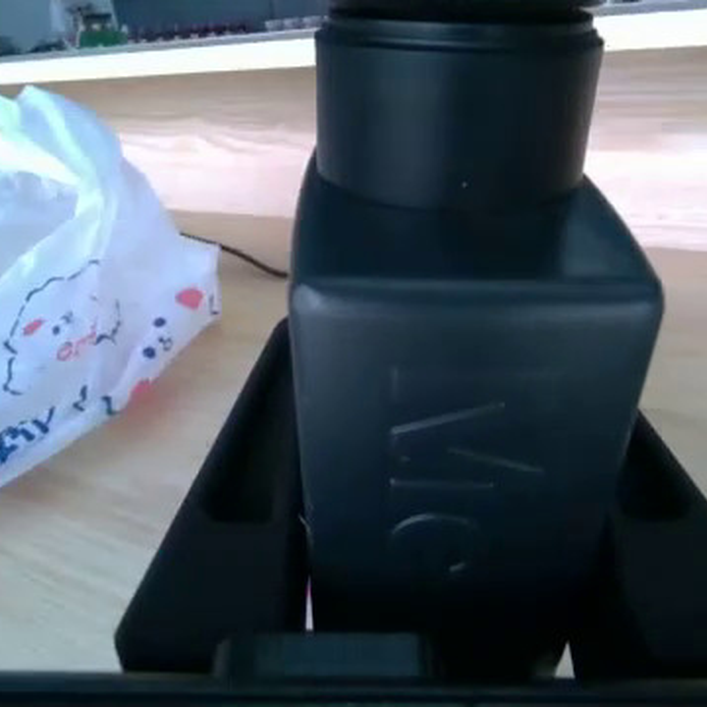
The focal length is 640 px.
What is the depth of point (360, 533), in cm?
7.4
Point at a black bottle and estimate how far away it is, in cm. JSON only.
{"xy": [478, 291], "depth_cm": 6.0}
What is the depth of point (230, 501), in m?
0.084
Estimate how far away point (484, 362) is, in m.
0.062
